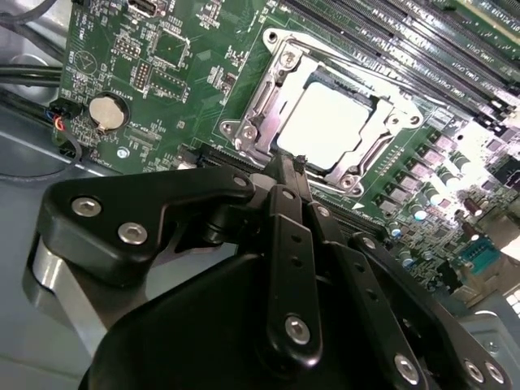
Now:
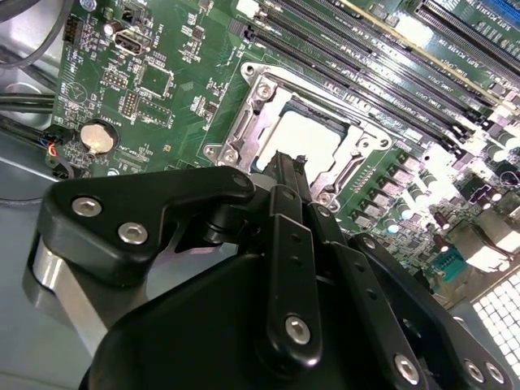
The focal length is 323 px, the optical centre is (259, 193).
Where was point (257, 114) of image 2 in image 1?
[279, 86]
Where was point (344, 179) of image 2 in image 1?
[369, 160]
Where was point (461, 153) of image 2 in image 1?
[500, 130]
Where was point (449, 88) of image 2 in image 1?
[490, 58]
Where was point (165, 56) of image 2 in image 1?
[181, 21]
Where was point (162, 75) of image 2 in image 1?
[178, 42]
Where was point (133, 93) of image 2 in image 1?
[146, 63]
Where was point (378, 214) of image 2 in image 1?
[404, 200]
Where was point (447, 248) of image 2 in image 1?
[477, 237]
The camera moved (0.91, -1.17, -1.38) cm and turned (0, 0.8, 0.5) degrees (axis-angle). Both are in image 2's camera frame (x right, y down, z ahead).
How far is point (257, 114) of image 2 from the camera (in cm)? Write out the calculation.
In image 1: (279, 86)
Lens distortion: small
Without the rotation = (279, 86) rotated by (0, -0.8, -0.5) degrees = (274, 86)
Shift in y = 86 - 114 = -28 px
Pixels from centre = 86 - 193 = -107 px
Depth = (focal length * move down - pixels from centre * move ahead) / shift = (323 * (-1.17) - (-107) * (-1.38)) / (-28) = (-377.91 - 147.66) / (-28) = -525.57 / (-28) = 18.8 cm
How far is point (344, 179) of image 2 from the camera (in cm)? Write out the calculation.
In image 1: (369, 160)
Lens distortion: small
Without the rotation = (369, 160) rotated by (0, -0.8, -0.5) degrees = (364, 159)
Shift in x = 364 - 344 = 20 px
Pixels from centre = 364 - 259 = 105 px
Depth = (focal length * move right - pixels from centre * move ahead) / shift = (323 * 0.91 - 105 * (-1.38)) / 20 = (293.93 - (-144.9)) / 20 = 438.83 / 20 = 21.9 cm
